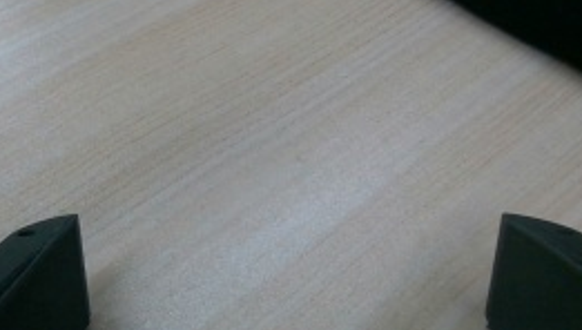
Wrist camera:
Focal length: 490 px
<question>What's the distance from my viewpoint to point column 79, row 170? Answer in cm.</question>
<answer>about 11.7 centimeters</answer>
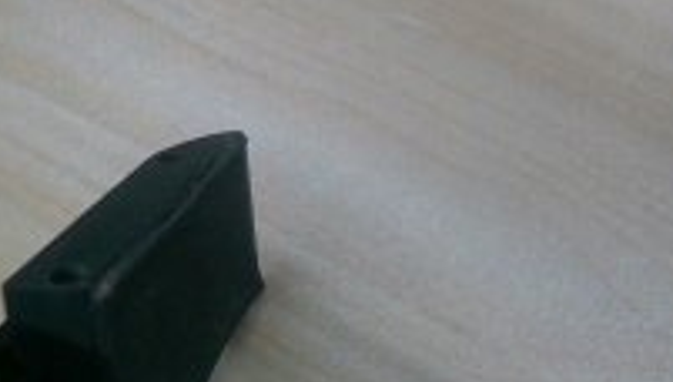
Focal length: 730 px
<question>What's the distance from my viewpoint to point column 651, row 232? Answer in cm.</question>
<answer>about 10.4 centimeters</answer>
